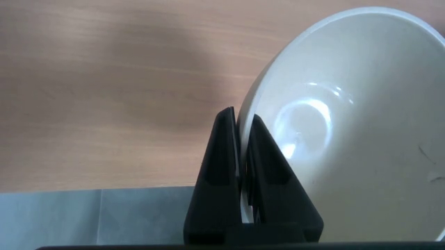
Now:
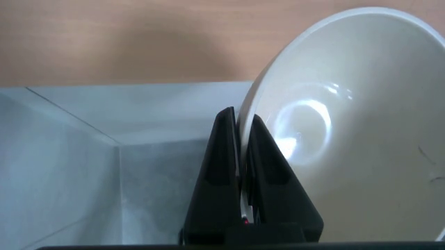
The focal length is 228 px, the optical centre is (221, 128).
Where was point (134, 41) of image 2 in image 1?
[114, 141]
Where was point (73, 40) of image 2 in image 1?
[51, 140]
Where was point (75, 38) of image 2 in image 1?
[53, 138]
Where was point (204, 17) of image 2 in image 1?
[188, 116]
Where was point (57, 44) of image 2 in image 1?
[34, 144]
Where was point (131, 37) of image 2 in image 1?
[111, 137]
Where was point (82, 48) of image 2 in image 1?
[59, 149]
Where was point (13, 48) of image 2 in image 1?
out of view
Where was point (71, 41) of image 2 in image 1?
[49, 141]
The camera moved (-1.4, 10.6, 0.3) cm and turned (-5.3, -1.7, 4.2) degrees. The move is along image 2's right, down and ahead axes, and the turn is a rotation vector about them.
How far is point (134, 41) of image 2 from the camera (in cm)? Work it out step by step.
Match in image 1: (114, 141)
Lens distortion: small
With the camera's turn undone = (114, 141) rotated by (5.3, 1.7, -4.2) degrees = (123, 127)
Disparity in y = 127 - 41 = 86 px
Pixels from centre = 127 - 128 = -1 px
Depth = (focal length · move down - pixels from centre · move ahead) / disparity = (228 · 10.6 - (-1) · 0.3) / 86 = (2416.8 - (-0.3)) / 86 = 2417.1 / 86 = 28.1 cm
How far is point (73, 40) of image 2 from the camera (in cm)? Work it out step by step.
Match in image 1: (51, 140)
Lens distortion: small
With the camera's turn undone = (51, 140) rotated by (5.3, 1.7, -4.2) degrees = (62, 131)
Disparity in y = 131 - 40 = 91 px
Pixels from centre = 131 - 128 = 3 px
Depth = (focal length · move down - pixels from centre · move ahead) / disparity = (228 · 10.6 - 3 · 0.3) / 91 = (2416.8 - 0.9) / 91 = 2415.9 / 91 = 26.5 cm
